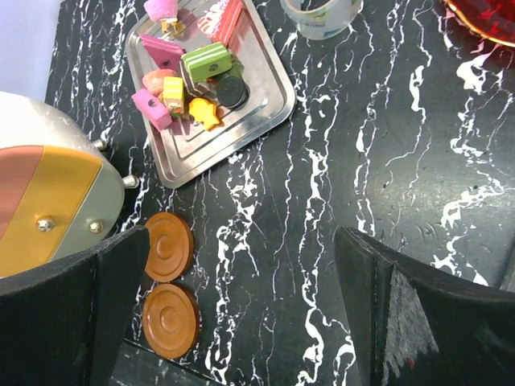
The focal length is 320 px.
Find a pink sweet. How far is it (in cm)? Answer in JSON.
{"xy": [153, 80], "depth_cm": 49.8}
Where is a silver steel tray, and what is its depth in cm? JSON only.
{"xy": [185, 150], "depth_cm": 51.2}
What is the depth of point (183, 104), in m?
0.48
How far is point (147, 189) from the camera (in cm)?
54.7
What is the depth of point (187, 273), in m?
0.48
